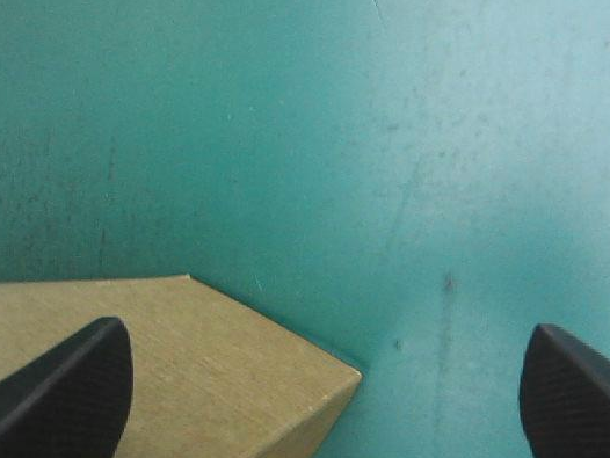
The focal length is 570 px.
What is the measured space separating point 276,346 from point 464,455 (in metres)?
0.096

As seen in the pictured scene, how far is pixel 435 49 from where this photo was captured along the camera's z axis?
0.256 metres

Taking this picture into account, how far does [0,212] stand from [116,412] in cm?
28.8

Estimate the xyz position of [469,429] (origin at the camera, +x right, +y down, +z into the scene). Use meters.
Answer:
(0.073, 0.089, 0.256)

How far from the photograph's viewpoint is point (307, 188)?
28.2 cm

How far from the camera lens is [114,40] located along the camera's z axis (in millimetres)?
324

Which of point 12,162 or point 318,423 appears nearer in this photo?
point 318,423

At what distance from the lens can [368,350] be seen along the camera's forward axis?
27.2cm

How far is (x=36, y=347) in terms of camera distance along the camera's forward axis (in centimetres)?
17.5

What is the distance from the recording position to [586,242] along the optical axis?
236 millimetres

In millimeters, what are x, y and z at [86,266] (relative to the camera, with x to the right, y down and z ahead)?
(-125, 21, 335)

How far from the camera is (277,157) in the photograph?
288 millimetres

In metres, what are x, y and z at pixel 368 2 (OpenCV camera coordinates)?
(0.030, -0.107, 0.268)

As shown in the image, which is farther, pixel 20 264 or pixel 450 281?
pixel 20 264

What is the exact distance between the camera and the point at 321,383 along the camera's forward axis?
0.761 feet

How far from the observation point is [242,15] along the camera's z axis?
0.960 feet

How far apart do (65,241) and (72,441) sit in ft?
0.861

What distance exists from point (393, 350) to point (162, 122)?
17.1 cm

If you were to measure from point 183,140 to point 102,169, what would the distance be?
56 millimetres

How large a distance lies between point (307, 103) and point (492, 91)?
0.087m
